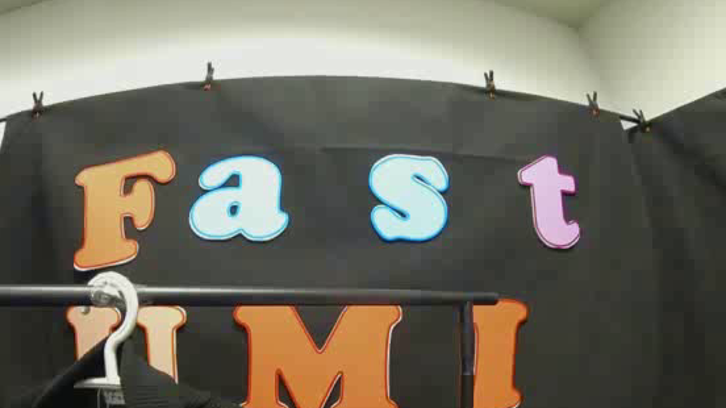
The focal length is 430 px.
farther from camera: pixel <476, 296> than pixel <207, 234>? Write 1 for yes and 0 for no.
0
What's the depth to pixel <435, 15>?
147.9 centimetres
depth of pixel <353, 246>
99.3 centimetres
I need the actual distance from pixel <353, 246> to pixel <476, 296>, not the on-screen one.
49.3 centimetres
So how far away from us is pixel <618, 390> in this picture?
93.7 centimetres
